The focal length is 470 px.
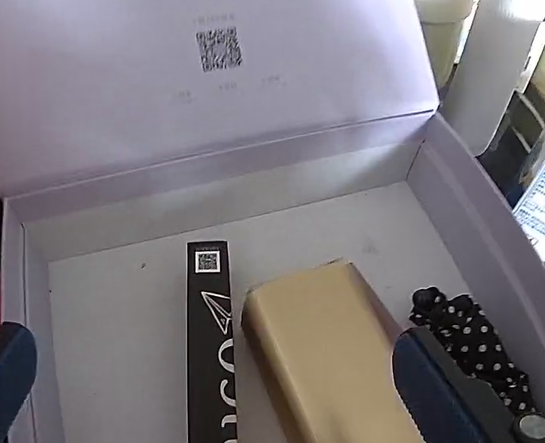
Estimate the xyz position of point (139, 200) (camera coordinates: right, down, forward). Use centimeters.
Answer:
(-6.3, -1.0, 21.6)

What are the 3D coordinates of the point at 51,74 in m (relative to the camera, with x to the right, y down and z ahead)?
(-0.097, -0.065, 0.184)

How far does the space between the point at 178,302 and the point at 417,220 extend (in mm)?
141

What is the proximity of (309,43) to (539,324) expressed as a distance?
17.2 cm

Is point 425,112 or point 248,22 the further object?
point 425,112

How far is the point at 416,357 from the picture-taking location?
0.341ft

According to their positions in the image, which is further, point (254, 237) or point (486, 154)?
point (486, 154)

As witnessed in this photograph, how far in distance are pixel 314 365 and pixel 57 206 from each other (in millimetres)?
133

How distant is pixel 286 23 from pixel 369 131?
68 millimetres

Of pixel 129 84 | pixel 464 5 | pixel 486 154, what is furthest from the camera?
pixel 486 154

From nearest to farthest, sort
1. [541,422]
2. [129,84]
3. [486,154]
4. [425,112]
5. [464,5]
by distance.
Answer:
[541,422] < [129,84] < [425,112] < [464,5] < [486,154]

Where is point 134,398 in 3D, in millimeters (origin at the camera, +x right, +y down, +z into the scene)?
(-60, 80, 194)

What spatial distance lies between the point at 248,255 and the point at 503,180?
0.606 feet

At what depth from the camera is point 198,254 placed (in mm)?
209

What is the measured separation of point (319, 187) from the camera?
0.255 m

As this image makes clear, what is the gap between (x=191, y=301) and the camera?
0.196m

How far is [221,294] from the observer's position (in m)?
0.200

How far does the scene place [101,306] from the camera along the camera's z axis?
0.714 ft

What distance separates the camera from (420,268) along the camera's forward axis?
24.5cm

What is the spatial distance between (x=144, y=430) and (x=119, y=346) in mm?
42

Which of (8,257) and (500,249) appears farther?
(500,249)

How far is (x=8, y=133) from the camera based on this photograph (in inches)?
7.15

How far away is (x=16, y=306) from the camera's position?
0.167 metres
